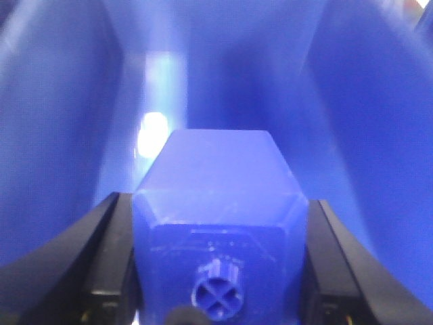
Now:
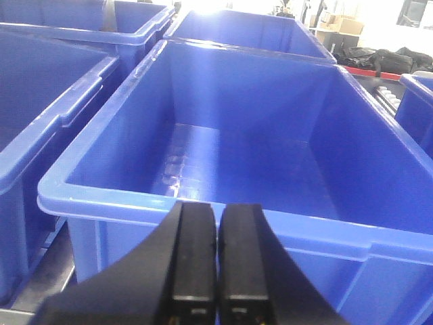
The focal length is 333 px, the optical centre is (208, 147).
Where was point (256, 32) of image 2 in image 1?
out of view
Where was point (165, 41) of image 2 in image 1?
out of view
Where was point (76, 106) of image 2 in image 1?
out of view
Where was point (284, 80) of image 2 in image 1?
out of view
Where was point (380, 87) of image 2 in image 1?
out of view
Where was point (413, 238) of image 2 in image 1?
out of view
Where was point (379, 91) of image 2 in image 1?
out of view
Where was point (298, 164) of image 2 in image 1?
[296, 100]
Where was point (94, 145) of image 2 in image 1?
out of view
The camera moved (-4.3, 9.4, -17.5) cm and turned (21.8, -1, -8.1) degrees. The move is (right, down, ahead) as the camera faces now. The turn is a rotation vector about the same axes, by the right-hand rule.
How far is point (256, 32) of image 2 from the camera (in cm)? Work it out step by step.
Same point in image 1: out of view, so can't triangulate
Depth ≈ 102.9 cm
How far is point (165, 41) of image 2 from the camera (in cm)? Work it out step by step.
Same point in image 1: out of view, so can't triangulate
Depth ≈ 60.9 cm
